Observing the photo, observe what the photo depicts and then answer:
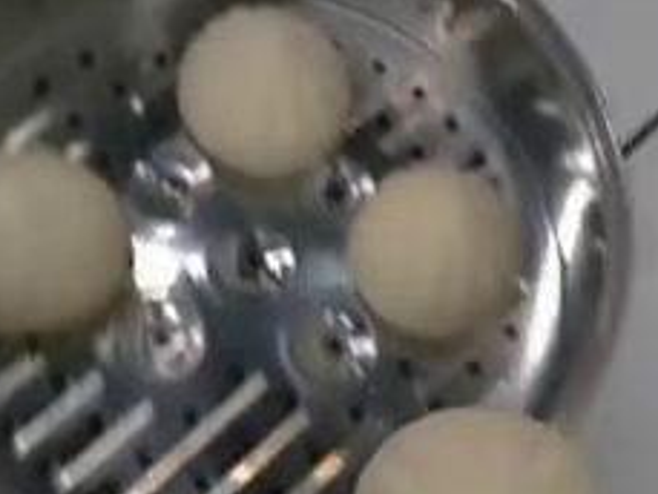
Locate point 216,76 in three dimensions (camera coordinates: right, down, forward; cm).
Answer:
(-4.5, -7.0, 41.2)

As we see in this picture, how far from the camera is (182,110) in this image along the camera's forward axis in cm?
43.0

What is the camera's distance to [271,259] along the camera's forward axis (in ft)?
1.387

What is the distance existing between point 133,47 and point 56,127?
0.053m

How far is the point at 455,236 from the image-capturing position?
1.256 ft

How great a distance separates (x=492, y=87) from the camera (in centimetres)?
44.2

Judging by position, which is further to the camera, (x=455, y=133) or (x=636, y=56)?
(x=636, y=56)

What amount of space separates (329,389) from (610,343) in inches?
4.79

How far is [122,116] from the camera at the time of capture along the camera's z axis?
45.0 cm

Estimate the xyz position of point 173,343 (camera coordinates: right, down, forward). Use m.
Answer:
(-0.064, 0.041, 0.404)

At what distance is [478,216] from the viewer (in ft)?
1.273

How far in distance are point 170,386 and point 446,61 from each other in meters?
0.201

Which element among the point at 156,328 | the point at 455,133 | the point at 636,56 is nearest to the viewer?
the point at 156,328

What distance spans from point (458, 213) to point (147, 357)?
141 millimetres

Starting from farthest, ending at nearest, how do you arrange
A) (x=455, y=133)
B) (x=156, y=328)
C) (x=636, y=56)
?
(x=636, y=56) > (x=455, y=133) > (x=156, y=328)

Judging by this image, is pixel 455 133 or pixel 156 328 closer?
pixel 156 328

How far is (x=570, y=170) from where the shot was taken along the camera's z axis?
1.325 feet

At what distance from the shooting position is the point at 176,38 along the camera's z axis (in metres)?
0.468

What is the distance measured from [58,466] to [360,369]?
5.00 inches

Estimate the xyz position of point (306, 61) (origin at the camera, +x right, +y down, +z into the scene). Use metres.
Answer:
(-0.008, -0.077, 0.415)

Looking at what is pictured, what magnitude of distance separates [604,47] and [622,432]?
0.278m

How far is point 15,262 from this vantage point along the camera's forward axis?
373 millimetres
